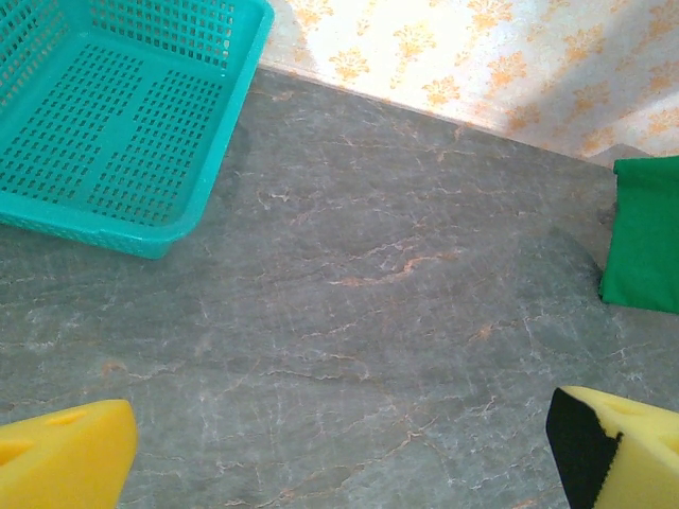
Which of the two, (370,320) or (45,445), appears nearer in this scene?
(45,445)

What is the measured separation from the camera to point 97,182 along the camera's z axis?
41.8 centimetres

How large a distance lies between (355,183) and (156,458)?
0.36 m

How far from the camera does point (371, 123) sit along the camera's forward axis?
590 millimetres

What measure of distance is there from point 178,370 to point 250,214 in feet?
0.59

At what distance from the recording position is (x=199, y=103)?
51.0 centimetres

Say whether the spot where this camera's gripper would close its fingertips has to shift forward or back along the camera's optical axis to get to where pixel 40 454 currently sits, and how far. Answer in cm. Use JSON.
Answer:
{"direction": "back", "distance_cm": 2.7}

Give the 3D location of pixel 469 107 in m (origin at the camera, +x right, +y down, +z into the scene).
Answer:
(0.207, -0.227, 0.636)

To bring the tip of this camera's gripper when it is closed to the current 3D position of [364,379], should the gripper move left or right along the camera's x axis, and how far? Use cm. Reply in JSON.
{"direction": "right", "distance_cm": 2.8}

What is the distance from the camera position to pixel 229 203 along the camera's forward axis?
1.501ft

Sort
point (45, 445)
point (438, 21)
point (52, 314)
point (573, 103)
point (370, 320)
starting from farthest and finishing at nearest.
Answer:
point (573, 103) > point (438, 21) > point (370, 320) > point (52, 314) > point (45, 445)

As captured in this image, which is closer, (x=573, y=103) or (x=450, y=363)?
(x=450, y=363)

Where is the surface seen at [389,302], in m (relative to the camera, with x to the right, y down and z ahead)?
(0.060, 0.051, 0.454)

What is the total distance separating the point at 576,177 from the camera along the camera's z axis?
26.40 inches

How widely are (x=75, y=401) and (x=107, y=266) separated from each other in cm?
12.0

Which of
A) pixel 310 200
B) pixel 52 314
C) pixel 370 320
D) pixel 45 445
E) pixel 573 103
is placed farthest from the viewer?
pixel 573 103

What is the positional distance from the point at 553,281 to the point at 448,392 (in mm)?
233

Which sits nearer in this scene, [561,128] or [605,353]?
[605,353]

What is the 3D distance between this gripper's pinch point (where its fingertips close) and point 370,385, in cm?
32.4

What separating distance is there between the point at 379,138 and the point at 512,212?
0.704 ft

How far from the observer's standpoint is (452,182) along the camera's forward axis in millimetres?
578

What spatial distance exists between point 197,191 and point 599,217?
60.1cm

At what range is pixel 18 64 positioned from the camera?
431 mm

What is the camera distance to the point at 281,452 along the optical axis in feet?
1.15

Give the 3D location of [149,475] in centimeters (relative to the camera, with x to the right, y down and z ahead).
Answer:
(-14.2, 16.9, 31.7)

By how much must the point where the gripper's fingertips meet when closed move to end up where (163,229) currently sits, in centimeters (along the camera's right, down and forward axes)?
(-12.7, -5.4, 21.2)

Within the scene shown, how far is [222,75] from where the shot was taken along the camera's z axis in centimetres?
53.5
